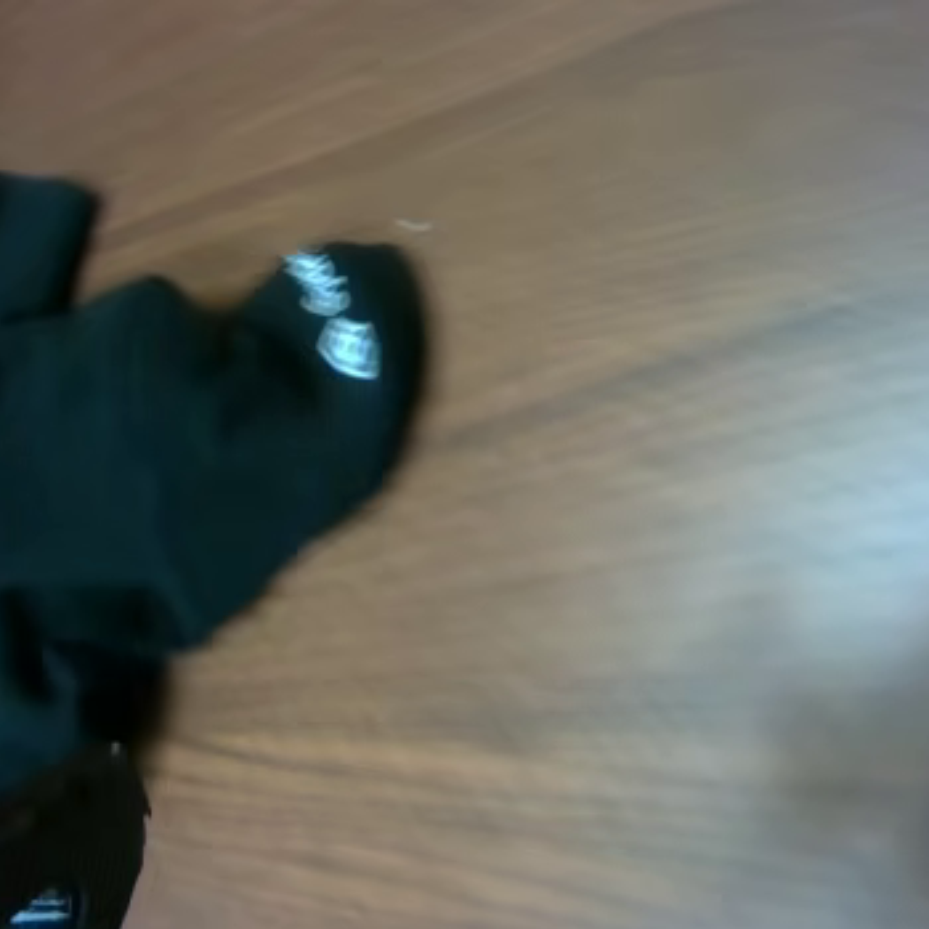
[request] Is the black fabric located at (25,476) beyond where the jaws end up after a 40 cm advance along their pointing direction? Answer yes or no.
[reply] No.
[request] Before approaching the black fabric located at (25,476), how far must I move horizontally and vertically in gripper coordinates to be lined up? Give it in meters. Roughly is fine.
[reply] left 0.20, down 0.07
